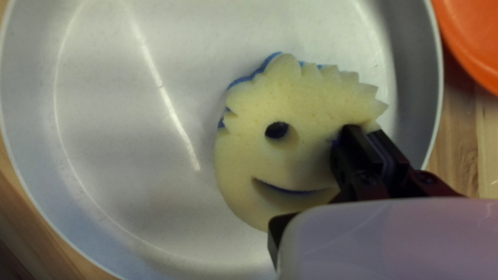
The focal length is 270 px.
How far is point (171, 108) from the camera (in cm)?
17.5
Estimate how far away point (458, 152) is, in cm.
20.0
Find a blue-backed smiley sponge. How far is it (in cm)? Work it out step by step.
Position in the image: (291, 103)
Edge pixels: (236, 214), (330, 65)
Size in the image = √((330 - 236)² + (214 - 65)²) = 176 px
Real size ≈ 10.1 cm
Distance = focal length · real size / size in the image = 270 · 10.1 / 176 = 15.5 cm
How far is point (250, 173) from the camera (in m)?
0.159
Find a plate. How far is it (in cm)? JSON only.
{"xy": [120, 68], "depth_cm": 16.4}
